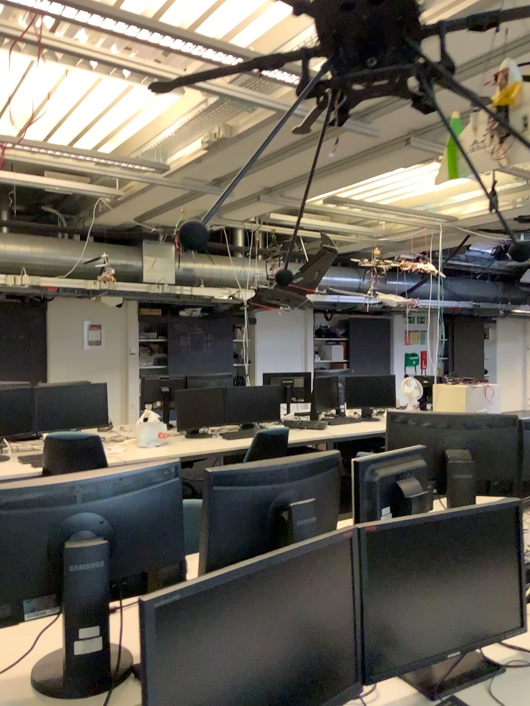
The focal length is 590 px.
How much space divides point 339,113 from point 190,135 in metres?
3.04

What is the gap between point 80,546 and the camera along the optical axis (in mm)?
1390

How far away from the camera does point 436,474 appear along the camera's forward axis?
239 cm

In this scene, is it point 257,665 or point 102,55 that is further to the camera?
point 102,55

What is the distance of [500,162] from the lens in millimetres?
1508

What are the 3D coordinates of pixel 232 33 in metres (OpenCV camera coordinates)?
(-0.17, -1.56, 2.88)

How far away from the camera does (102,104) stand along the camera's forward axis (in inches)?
155

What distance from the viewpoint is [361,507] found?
2012 millimetres

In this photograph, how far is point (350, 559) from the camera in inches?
53.0

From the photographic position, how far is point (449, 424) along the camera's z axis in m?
2.51

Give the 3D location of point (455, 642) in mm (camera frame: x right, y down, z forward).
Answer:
(487, 750, 1511)

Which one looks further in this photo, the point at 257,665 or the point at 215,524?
the point at 215,524

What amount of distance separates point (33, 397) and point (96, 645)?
3.34 metres

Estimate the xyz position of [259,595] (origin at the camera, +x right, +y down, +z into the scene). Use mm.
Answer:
(-13, 483, 1159)

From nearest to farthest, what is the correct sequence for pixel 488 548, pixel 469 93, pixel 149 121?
pixel 469 93 → pixel 488 548 → pixel 149 121

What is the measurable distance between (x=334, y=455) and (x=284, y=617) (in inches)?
34.3

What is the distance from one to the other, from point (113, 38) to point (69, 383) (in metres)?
2.94

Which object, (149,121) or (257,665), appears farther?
(149,121)

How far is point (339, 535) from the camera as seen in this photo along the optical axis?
1.34 metres

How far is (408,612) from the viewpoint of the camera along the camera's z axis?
1.43 metres

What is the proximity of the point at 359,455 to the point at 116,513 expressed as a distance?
88 centimetres

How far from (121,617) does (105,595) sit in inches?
10.5

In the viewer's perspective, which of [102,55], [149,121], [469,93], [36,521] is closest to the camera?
[469,93]
